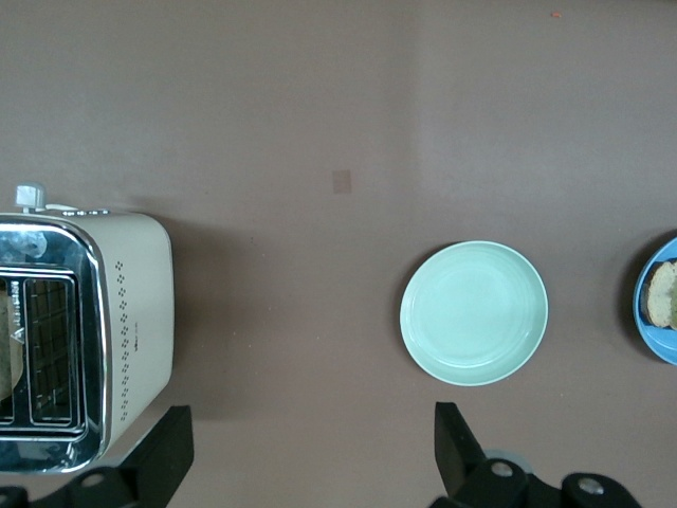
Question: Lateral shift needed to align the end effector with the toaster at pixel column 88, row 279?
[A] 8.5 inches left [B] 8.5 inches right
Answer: A

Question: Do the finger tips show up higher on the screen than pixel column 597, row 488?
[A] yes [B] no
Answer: A

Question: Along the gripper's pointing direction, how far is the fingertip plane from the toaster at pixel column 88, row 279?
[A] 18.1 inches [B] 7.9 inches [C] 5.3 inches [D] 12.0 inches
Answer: B

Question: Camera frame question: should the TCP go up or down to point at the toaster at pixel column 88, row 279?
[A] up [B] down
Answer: A

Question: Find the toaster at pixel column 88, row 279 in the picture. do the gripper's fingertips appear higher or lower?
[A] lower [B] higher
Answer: A

